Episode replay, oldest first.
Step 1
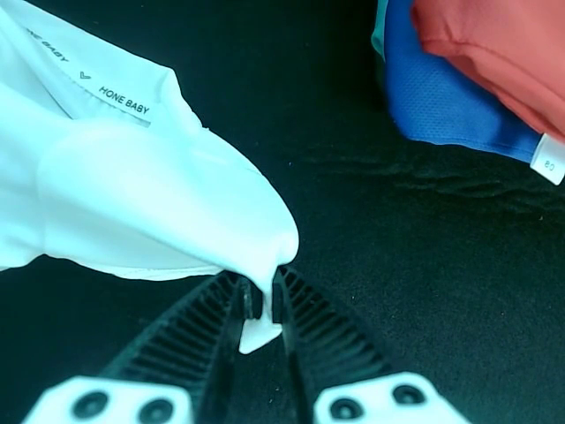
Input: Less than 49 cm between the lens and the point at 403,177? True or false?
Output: true
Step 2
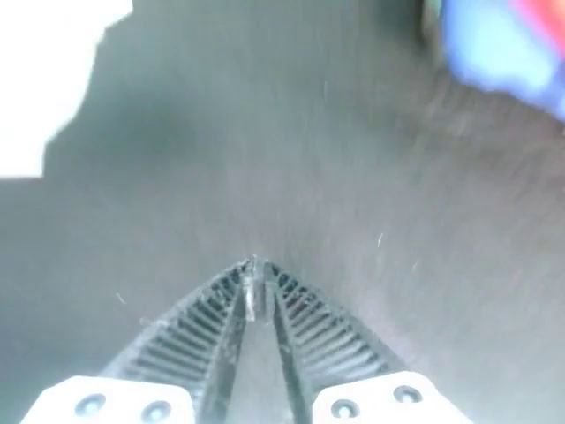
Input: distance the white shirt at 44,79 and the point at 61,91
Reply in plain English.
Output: It's about 0.9 cm.
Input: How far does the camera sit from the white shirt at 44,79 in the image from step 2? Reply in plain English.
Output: The white shirt at 44,79 in the image from step 2 sits about 18.9 cm away.
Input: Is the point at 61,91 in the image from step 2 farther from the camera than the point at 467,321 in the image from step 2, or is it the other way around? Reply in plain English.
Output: The point at 467,321 in the image from step 2 is deeper.
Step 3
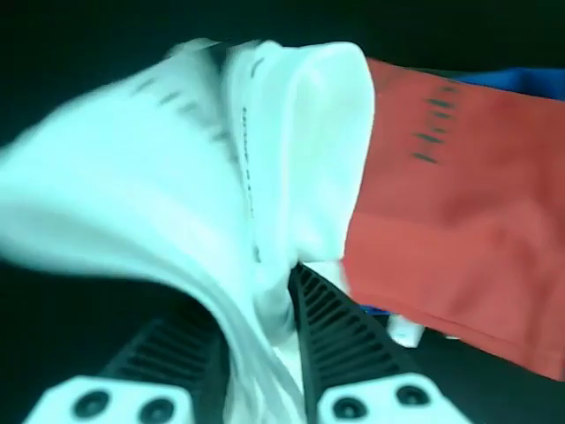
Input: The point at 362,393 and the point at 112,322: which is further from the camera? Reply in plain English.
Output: The point at 112,322 is the farther one.
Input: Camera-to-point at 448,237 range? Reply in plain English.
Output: 21.8 cm, roughly.
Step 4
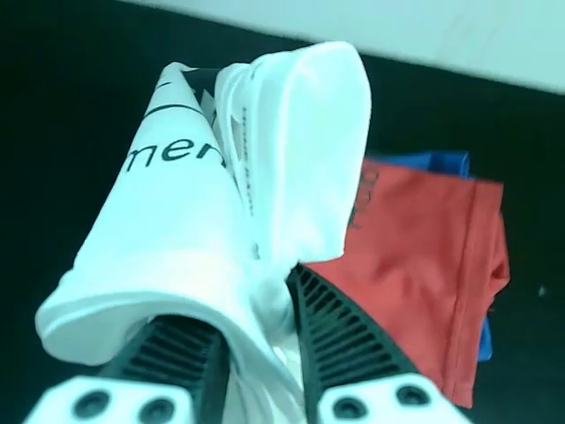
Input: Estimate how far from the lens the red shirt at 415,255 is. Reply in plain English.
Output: Roughly 26.3 cm.
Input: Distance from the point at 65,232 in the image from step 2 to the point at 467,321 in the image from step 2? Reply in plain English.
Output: Somewhere around 22.0 cm.
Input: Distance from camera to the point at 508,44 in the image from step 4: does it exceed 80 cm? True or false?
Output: false
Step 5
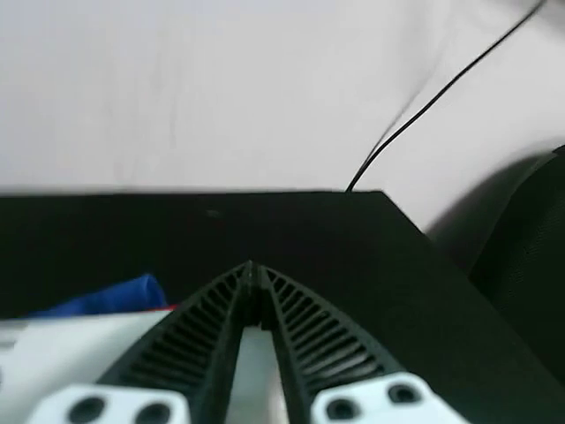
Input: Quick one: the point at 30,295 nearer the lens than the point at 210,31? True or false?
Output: true
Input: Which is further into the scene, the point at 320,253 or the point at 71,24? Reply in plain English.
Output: My answer is the point at 320,253.
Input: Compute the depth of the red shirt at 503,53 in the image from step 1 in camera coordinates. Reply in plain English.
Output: About 13.5 cm.
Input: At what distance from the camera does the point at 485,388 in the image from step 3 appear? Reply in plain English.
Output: The point at 485,388 in the image from step 3 sits about 28.8 cm away.
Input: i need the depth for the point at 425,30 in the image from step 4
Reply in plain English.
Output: Its depth is about 37.9 cm.
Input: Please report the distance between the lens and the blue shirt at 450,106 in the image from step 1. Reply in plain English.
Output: Close to 16.7 cm.
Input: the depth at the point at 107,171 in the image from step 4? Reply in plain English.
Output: I'd say 31.6 cm.
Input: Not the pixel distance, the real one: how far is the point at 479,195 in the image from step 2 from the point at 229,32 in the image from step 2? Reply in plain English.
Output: Approximately 16.1 cm.
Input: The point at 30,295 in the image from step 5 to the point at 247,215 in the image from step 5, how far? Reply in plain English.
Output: Straight line: 16.1 cm.
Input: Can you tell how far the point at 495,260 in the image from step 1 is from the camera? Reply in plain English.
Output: That's 23.2 cm.
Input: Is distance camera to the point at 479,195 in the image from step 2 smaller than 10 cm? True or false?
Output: false
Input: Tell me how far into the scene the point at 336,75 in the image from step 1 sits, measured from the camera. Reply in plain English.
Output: The depth is 22.5 cm.
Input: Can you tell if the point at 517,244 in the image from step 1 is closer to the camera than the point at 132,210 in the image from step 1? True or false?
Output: false
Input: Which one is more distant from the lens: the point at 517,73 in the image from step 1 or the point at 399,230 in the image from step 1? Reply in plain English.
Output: The point at 399,230 in the image from step 1, by depth.
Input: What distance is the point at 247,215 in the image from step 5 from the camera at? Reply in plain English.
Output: Somewhere near 33.1 cm.
